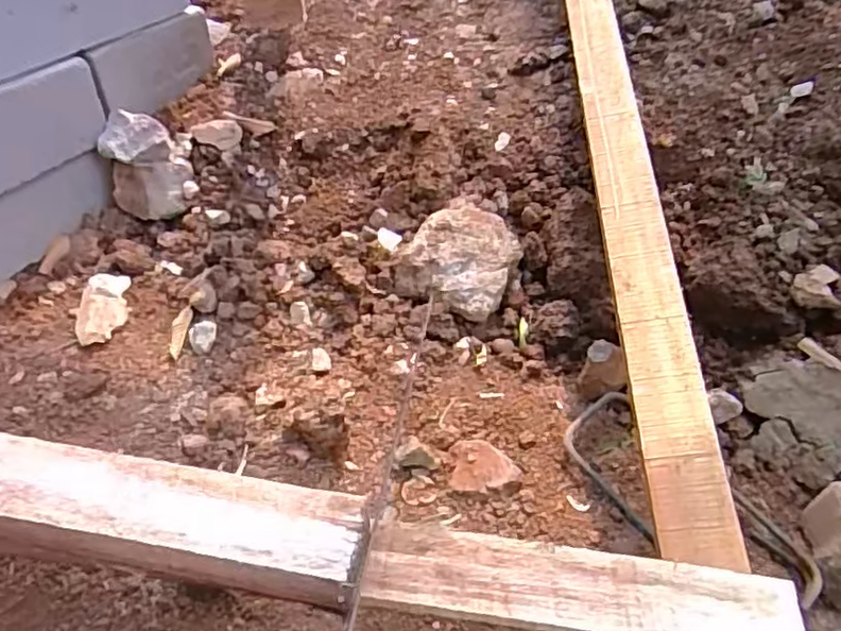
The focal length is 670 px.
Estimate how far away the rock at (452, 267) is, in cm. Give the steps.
Edges: (398, 250), (504, 292)
Actual span: about 12.5 cm
Span in pixels = sqrt((504 - 398)^2 + (292 - 250)^2) = 114 px
Distance from the camera = focal length * actual span / span in pixels = 670 * 12.5 / 114 = 73.5 cm
